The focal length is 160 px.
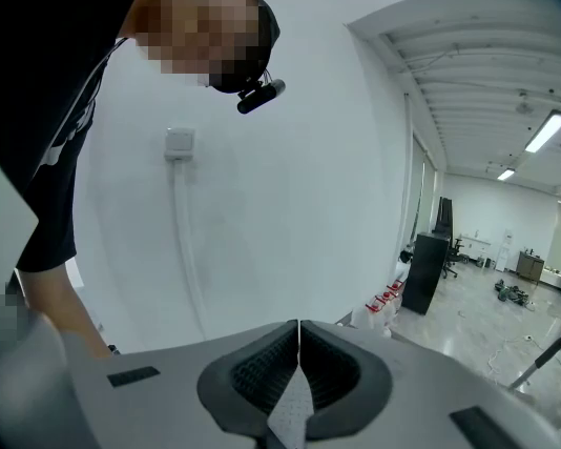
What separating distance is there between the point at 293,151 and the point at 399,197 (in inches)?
54.22

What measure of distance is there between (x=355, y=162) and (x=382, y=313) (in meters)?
1.263

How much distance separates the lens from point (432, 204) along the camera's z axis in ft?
11.163

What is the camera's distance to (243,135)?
52.8cm

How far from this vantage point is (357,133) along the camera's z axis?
84.9cm

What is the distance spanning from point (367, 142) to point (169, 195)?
1114 mm

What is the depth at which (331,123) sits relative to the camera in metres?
0.726

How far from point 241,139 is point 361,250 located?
1.051 m

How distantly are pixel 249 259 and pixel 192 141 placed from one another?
0.446 metres

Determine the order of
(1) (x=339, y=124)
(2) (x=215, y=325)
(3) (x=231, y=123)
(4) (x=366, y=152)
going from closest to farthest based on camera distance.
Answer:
(3) (x=231, y=123)
(2) (x=215, y=325)
(1) (x=339, y=124)
(4) (x=366, y=152)

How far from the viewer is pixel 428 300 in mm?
1359

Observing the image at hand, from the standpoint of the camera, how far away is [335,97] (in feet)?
2.336

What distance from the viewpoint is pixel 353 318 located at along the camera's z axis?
117.2 centimetres

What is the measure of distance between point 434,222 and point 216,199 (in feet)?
17.857

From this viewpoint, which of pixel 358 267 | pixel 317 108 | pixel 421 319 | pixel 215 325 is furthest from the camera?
pixel 421 319

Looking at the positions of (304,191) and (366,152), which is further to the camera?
(366,152)

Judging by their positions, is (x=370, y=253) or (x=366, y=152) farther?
(x=370, y=253)

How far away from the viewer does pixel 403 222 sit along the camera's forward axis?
4.863 ft

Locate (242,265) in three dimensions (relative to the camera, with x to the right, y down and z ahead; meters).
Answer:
(-0.151, 0.157, 0.599)

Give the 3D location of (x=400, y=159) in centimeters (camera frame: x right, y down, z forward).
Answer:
(116.3, -68.4, 127.4)

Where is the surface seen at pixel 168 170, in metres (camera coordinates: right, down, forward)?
(-0.336, -0.166, 0.429)

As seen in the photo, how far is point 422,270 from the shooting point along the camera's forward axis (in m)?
1.464

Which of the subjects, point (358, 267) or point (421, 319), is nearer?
point (358, 267)
